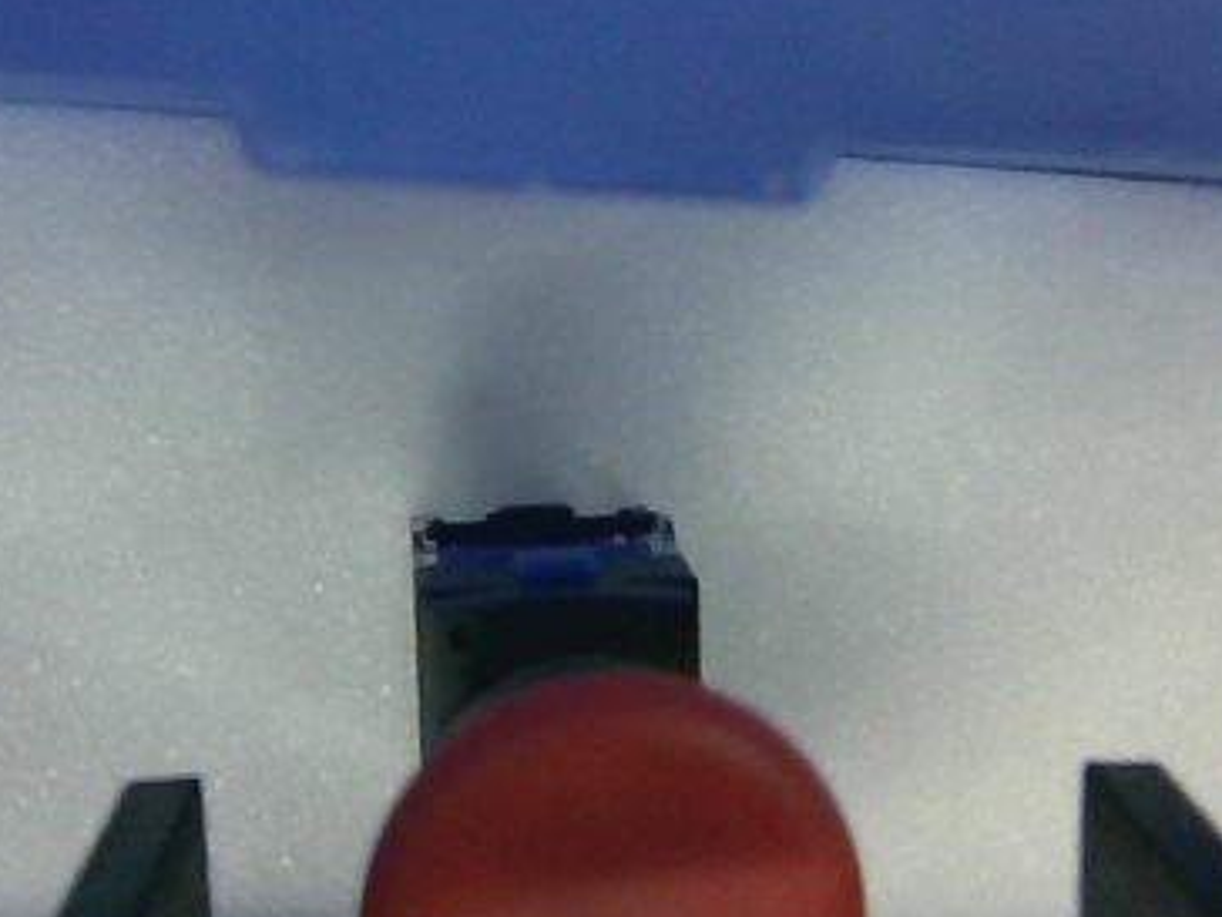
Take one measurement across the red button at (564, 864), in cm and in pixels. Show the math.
Actual size ≈ 4.1 cm
Edge pixels: (374, 864), (854, 864)
Apparent size = 854 − 374 = 480 px
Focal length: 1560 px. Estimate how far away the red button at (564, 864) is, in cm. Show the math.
Depth = focal length × actual size / apparent size = 1560 × 4.1 / 480 = 13.3 cm
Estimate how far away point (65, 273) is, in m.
0.19
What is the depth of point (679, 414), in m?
0.19
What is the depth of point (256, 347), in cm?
19.0
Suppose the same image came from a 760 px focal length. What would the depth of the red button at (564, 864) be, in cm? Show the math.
Depth = focal length × actual size / apparent size = 760 × 4.1 / 480 = 6.5 cm
